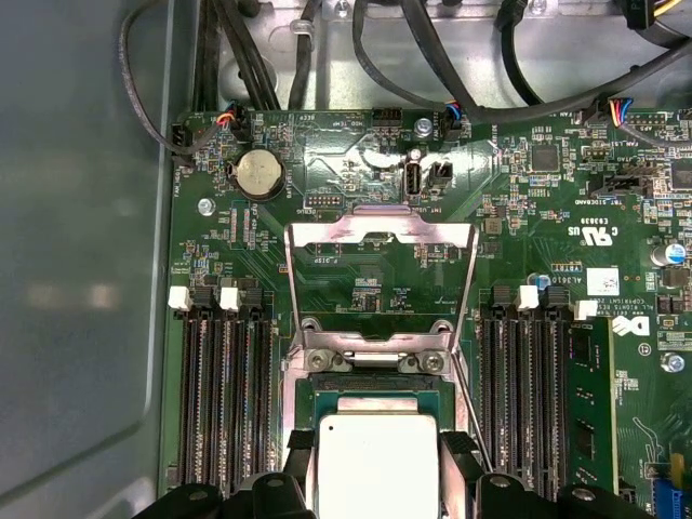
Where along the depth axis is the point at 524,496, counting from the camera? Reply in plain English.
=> Maybe 10 centimeters.
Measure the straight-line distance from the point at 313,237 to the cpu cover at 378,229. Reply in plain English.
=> Roughly 2 centimeters.
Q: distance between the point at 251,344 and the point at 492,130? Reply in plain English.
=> Approximately 14 centimeters.
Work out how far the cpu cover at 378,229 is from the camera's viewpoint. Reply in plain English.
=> It's 13 centimeters away.
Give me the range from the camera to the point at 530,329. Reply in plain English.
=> Somewhere near 17 centimeters.
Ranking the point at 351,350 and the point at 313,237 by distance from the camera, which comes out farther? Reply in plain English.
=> The more distant is the point at 351,350.
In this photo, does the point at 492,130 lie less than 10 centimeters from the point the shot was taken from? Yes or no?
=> No.
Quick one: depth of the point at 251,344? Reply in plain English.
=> Approximately 18 centimeters.
